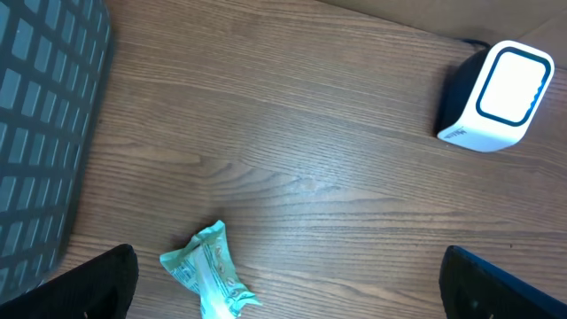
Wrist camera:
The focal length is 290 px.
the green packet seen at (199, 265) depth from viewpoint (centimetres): 31.3
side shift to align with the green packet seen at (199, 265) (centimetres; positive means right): -9.2
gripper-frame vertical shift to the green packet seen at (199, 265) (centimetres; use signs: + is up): -16.8
